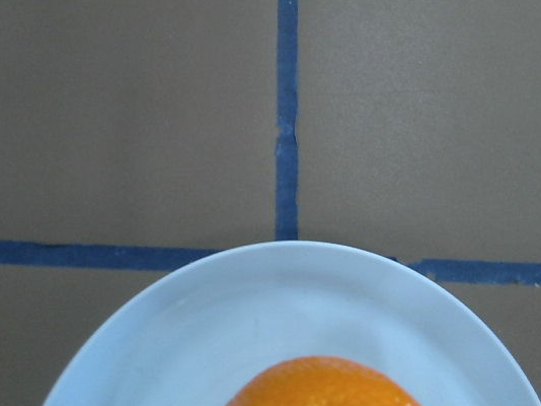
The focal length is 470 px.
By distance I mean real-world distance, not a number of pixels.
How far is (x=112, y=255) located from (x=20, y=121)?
74 mm

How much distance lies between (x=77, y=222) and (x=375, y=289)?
4.90 inches

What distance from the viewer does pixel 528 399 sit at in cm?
17.0

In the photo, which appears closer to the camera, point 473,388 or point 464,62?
point 473,388

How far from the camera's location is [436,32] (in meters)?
0.23

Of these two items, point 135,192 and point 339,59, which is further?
point 339,59

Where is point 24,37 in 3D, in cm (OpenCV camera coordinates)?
(-11.4, -7.7, 21.7)

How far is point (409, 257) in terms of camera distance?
199 millimetres

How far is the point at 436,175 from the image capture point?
21.0 centimetres

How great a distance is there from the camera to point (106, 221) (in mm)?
197

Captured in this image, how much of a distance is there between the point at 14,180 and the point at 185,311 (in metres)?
0.09

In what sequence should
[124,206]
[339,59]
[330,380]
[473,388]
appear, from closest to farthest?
[330,380]
[473,388]
[124,206]
[339,59]

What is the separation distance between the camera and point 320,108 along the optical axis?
216mm

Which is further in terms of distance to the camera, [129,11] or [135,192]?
[129,11]

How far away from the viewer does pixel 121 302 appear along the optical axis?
0.19 meters

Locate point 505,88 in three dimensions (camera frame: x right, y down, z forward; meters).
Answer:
(0.113, -0.055, 0.224)

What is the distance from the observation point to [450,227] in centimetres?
20.4

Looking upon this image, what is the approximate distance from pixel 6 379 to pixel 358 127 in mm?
177

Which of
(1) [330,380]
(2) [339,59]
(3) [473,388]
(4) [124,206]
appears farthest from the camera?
(2) [339,59]

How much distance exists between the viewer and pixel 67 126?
207 mm

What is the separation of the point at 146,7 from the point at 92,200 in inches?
3.84

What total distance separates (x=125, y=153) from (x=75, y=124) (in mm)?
26

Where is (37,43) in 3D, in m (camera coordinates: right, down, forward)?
(-0.107, -0.074, 0.217)
